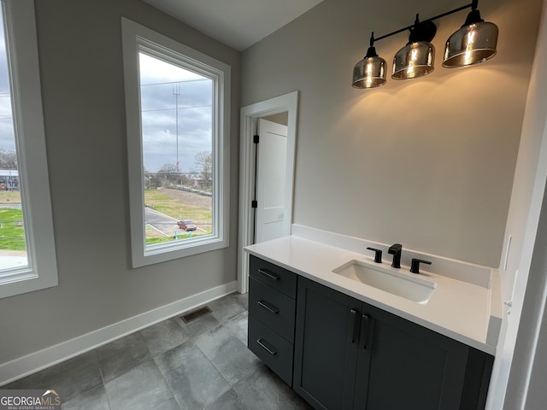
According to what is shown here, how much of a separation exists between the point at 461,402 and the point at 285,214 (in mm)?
1542

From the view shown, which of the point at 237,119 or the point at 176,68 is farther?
the point at 237,119

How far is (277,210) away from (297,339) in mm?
1692

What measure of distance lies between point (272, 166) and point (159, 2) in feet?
5.63

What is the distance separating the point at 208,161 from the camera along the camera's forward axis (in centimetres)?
244

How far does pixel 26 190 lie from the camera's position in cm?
146

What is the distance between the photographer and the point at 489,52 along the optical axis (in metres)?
0.99

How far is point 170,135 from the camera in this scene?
2146 millimetres

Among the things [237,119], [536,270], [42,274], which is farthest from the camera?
[237,119]

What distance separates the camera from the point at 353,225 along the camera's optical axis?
167 cm

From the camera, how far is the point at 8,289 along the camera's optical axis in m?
1.44

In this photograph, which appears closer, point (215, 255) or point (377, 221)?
point (377, 221)

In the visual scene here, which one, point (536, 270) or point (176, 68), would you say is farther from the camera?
point (176, 68)

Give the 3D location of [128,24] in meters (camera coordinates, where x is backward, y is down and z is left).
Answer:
(-1.71, -1.36, 1.09)

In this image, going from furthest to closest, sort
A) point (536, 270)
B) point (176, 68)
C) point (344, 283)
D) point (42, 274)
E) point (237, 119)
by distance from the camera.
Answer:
point (237, 119)
point (176, 68)
point (42, 274)
point (344, 283)
point (536, 270)

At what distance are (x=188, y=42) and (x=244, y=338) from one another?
2.69m

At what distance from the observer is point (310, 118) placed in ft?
6.12

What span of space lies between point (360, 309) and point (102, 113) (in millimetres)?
2144

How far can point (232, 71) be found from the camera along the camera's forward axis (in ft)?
7.92

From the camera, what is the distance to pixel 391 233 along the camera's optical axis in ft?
4.90

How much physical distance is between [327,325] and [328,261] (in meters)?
0.38

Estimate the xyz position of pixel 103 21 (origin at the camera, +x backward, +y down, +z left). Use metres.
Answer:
(-1.63, -1.31, 1.22)

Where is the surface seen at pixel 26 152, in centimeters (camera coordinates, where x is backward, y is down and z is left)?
(-143, -33, 155)
